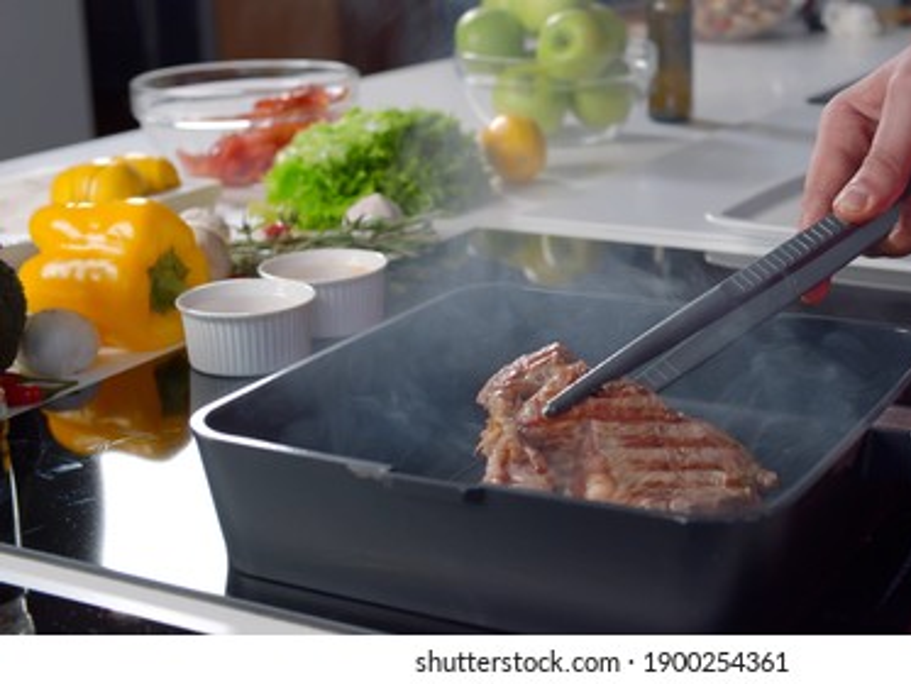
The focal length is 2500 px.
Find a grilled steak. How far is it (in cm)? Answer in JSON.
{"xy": [609, 443], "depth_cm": 117.2}
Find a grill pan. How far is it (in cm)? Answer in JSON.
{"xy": [545, 558], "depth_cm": 108.8}
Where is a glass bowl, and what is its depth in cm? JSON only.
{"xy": [238, 111], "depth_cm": 189.4}
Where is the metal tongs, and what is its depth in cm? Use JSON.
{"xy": [741, 299], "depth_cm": 118.7}
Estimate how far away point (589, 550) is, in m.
1.08
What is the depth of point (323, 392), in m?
1.23
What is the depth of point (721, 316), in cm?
118.4
